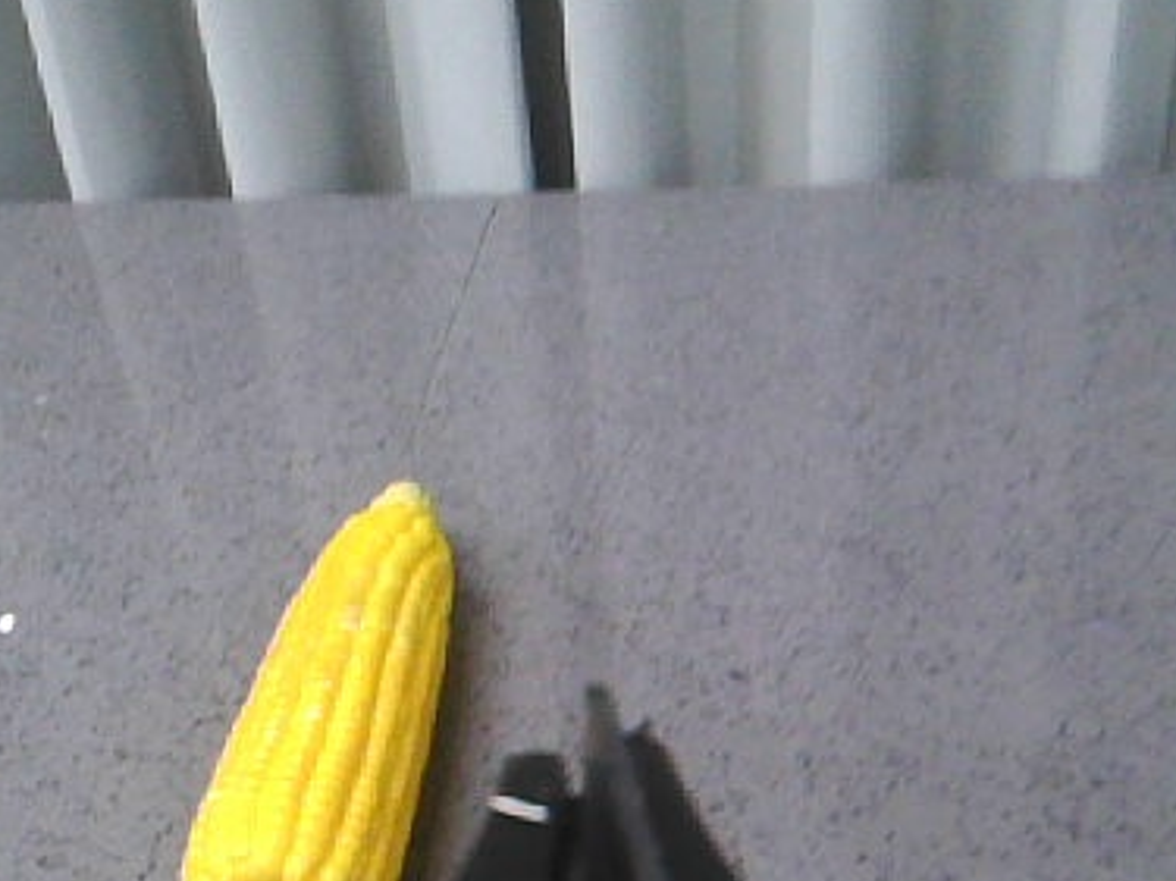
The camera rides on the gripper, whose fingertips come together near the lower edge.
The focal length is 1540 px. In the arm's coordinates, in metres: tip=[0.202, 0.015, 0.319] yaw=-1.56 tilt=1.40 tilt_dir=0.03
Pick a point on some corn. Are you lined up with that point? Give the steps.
Corn: at (327, 738)
Spot straight below the gripper: below the image
Gap right in the image ~ -0.078 m
Gap up in the image ~ 0.196 m
Image right, in the arm's axes = (cos(yaw), sin(yaw)) = (cos(-1.56), sin(-1.56)) = (0.011, -1.000)
Image up, in the arm's axes = (-sin(yaw), cos(yaw)) = (1.000, 0.011)
Move = gap right * image right + gap up * image up = -0.078 * (0.011, -1.000) + 0.196 * (1.000, 0.011) = (0.195, 0.080) m
Goal = tip + move = (0.202, 0.015) + (0.195, 0.080) = (0.397, 0.095) m
Length of the move = sqrt(0.195**2 + 0.080**2) = 0.211 m
Lined up (within 0.02 m)? 0.211 >= 0.02, so no
